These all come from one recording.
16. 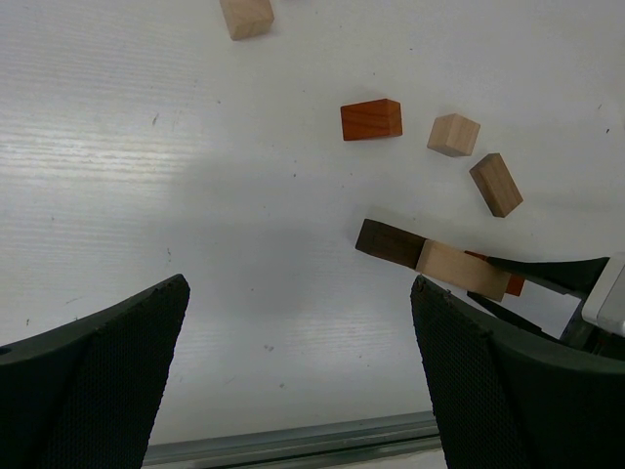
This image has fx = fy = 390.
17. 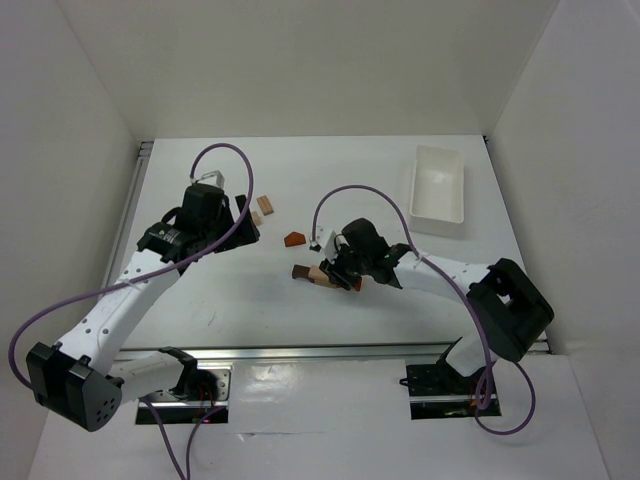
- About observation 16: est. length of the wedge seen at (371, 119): 0.050 meters
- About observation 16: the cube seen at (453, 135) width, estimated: 0.040 meters
